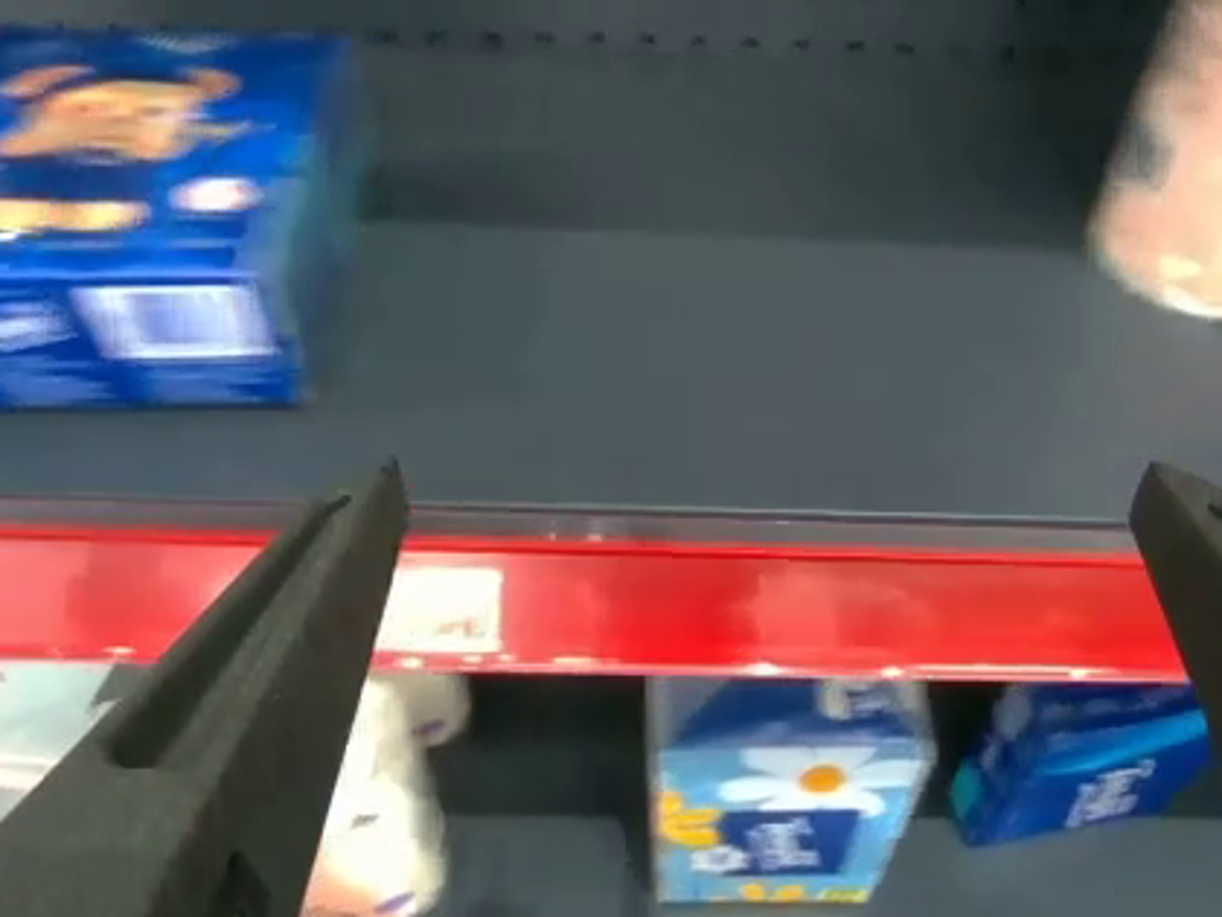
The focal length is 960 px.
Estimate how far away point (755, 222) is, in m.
0.366
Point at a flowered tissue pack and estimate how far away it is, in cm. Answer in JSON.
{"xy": [789, 758], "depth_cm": 47.4}
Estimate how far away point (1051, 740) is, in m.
0.535
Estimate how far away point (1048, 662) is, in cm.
28.2
